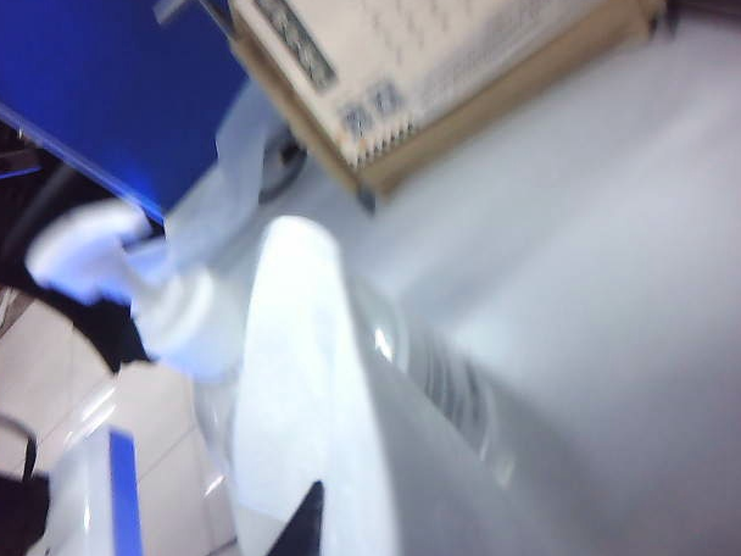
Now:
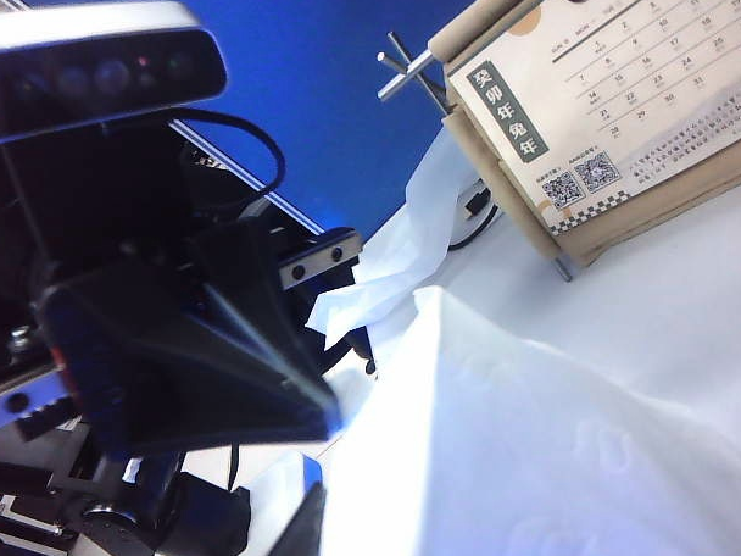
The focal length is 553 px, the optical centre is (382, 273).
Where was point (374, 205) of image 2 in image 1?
[183, 162]
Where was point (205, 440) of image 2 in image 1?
moved
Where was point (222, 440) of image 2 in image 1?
moved
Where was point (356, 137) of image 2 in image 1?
[154, 84]
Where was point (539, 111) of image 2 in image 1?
[327, 39]
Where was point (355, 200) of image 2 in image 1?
[160, 156]
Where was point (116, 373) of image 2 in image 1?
out of view
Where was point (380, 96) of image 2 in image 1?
[161, 22]
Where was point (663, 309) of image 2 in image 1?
[451, 233]
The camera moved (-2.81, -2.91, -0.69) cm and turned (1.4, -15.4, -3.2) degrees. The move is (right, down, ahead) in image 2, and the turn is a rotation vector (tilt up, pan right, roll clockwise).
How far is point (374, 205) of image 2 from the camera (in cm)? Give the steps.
Match in image 1: (183, 162)
Lens distortion: small
With the camera's turn undone = (183, 162) rotated by (-1.4, 15.4, 3.2) degrees = (346, 175)
Disparity in y = 175 - 205 = -30 px
Pixels from centre = 175 - 273 = -98 px
Depth = (focal length * move down - pixels from centre * move ahead) / disparity = (553 * (-2.91) - (-98) * (-0.69)) / (-30) = (-1609.23 - 67.62) / (-30) = -1676.85 / (-30) = 55.9 cm
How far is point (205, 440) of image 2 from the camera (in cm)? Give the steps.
Match in image 1: it moved, so can't triangulate
Depth: about 16.2 cm
